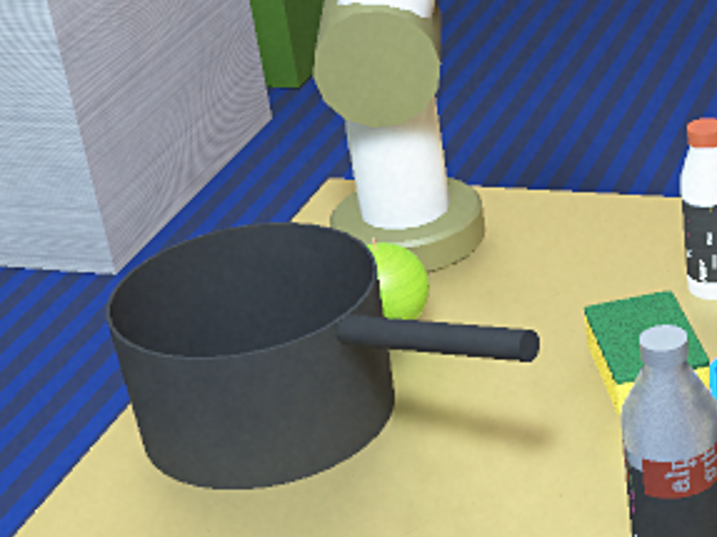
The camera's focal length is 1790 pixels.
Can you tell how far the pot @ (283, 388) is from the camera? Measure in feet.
4.3 ft
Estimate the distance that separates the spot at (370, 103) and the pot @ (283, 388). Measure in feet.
1.0 ft
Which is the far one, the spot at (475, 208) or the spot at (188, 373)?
The spot at (475, 208)
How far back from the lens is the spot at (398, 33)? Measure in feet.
4.8 ft
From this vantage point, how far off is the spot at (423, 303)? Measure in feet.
4.9 ft
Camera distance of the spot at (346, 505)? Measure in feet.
4.3 ft
